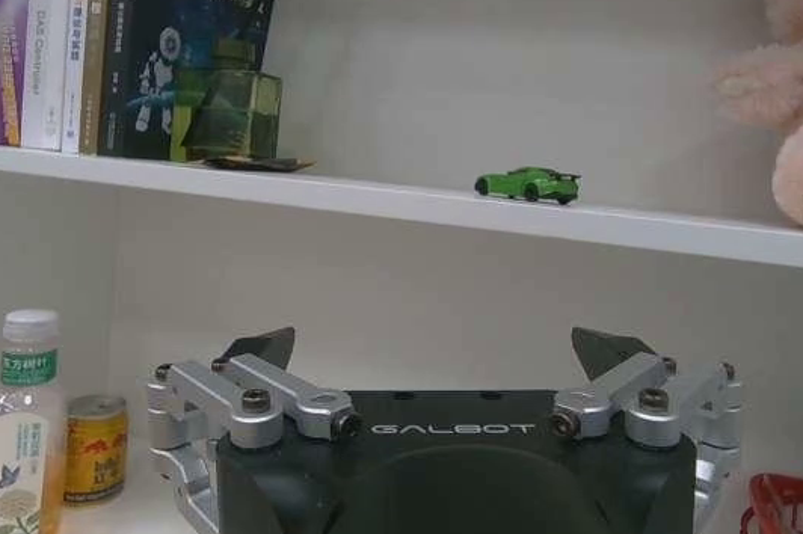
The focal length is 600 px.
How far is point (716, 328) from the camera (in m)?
0.551
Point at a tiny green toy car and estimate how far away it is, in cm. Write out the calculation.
Position in the image: (526, 184)
Opposite edges: (478, 179), (578, 188)
Size in the image = √((578 − 478)² + (188 − 179)²) = 100 px
Actual size ≈ 7.5 cm
Distance from the camera = focal length × actual size / size in the image = 600 × 7.5 / 100 = 45.0 cm
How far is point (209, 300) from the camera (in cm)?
69.5
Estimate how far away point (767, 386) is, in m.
0.542
